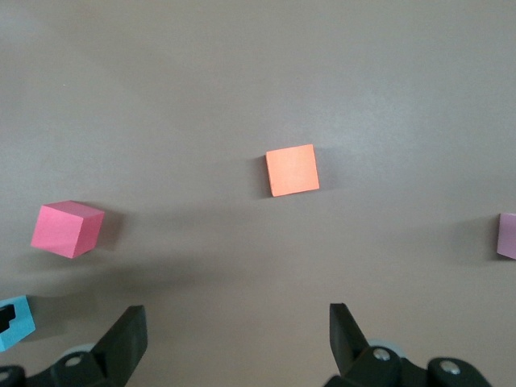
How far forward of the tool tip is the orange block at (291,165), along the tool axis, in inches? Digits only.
9.9
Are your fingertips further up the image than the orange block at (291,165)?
no
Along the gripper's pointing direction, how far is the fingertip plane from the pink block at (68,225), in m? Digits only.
0.254
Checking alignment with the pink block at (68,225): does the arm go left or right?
left
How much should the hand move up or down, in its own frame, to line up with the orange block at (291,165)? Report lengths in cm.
up: 6.9
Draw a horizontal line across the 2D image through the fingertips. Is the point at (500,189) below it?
no
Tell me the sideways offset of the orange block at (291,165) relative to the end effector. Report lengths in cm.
right: 5.4
